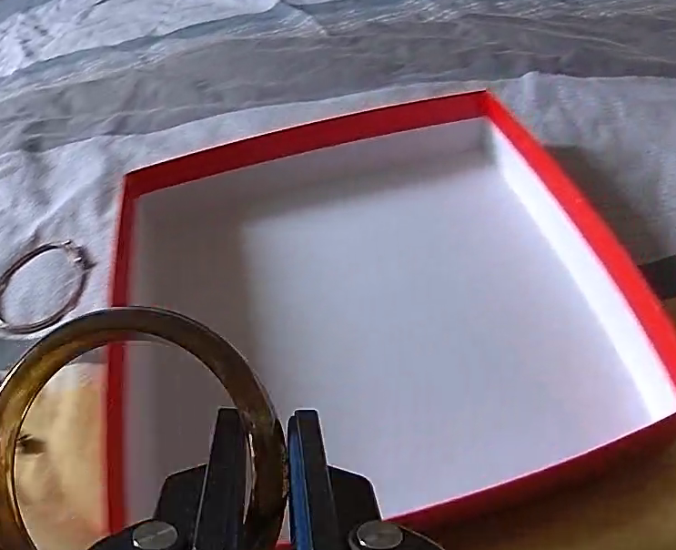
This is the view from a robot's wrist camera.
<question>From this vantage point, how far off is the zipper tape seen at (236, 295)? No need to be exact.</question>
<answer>I can't spot any zipper tape.</answer>
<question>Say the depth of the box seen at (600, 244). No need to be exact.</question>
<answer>22 centimeters.</answer>
